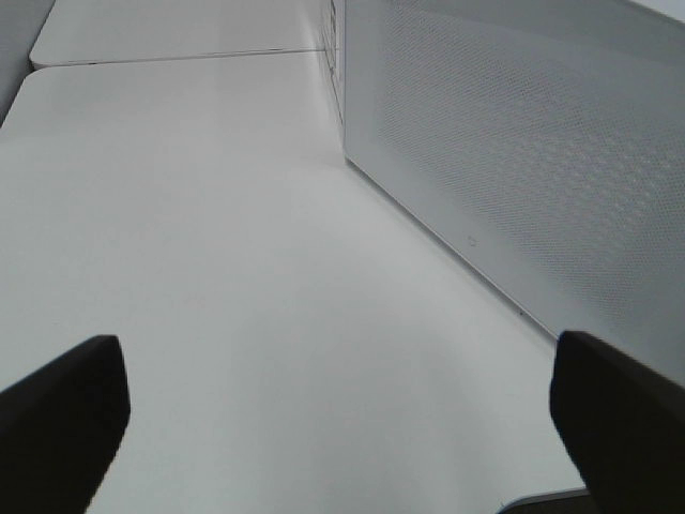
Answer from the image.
**Tell me the distance between the camera and the surface at (243, 418). Answer in a sentence.**
It's roughly 37.4 centimetres from the lens.

**distance from camera to the surface at (506, 185)? Tell me briefly.**
About 37.3 centimetres from the camera.

**Taking 100 centimetres as the threshold, is the surface at (364, 149) beyond it from the camera? (yes/no)**
No

**Estimate how far from the lens the surface at (580, 69) is. Answer in a sentence.**
It's 28.7 centimetres away.

